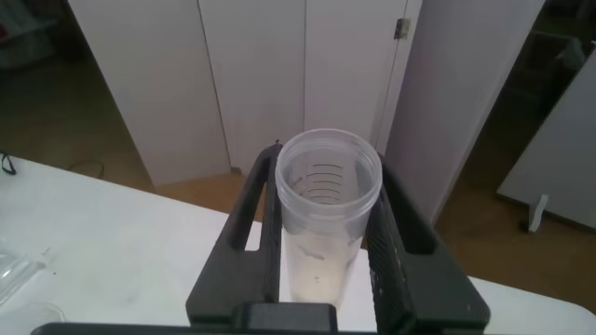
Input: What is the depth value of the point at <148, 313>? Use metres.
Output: 0.39
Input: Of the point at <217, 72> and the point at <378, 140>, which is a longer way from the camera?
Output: point at <217, 72>
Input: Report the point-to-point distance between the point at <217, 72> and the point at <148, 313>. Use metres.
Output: 1.01
